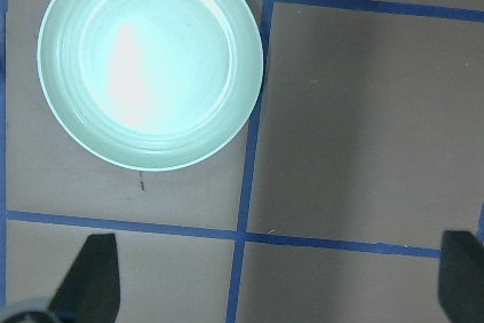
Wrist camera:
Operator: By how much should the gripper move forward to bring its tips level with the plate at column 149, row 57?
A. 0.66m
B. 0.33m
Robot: B
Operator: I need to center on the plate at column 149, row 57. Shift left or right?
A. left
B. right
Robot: A
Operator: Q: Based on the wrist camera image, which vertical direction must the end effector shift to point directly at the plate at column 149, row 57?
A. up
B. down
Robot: A
